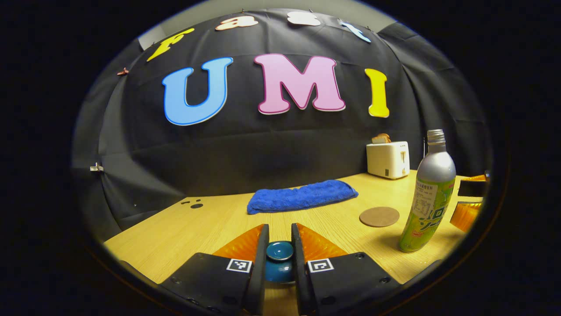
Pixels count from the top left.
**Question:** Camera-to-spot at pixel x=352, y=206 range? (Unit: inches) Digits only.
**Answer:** 13.1

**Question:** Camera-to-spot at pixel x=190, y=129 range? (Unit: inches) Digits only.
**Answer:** 18.1

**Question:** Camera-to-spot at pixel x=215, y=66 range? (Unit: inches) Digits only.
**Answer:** 15.5

